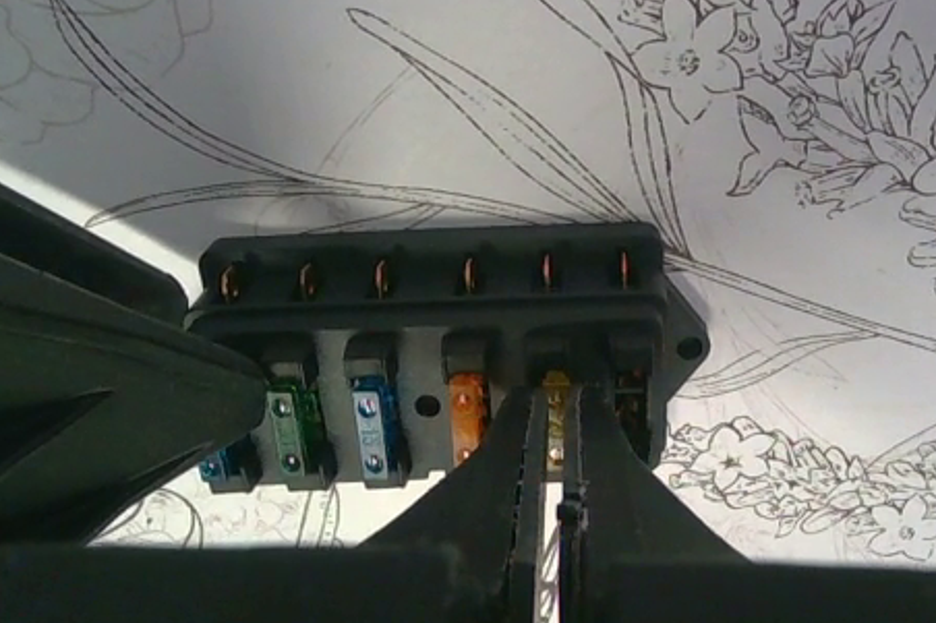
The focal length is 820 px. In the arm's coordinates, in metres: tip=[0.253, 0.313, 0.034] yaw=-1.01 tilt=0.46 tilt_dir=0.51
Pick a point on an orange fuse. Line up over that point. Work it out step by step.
Orange fuse: at (466, 386)
Spot straight below the gripper: (533, 372)
Offset right in the picture ~ -0.013 m
Offset up in the picture ~ -0.001 m
Picture right, in the arm's axes = (cos(yaw), sin(yaw)) = (cos(-1.01), sin(-1.01)) = (0.532, -0.847)
Picture up, in the arm's axes = (-sin(yaw), cos(yaw)) = (0.847, 0.532)
Move = offset right * picture right + offset up * picture up = -0.013 * (0.532, -0.847) + (-0.001) * (0.847, 0.532) = (-0.008, 0.010) m
Target = tip + move = (0.253, 0.313) + (-0.008, 0.010) = (0.245, 0.323) m
Length of the move = sqrt((-0.008)**2 + 0.010**2) = 0.013 m
Already lined up (within 0.02 m)? 0.013 < 0.02, so yes
